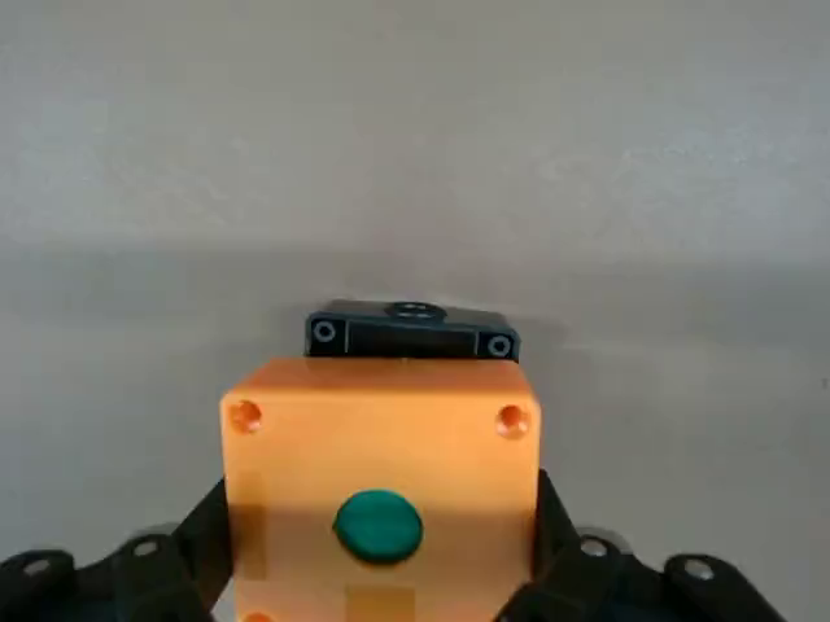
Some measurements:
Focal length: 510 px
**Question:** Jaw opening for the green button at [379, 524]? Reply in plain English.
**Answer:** The width of the green button at [379, 524] is 0.8 inches.

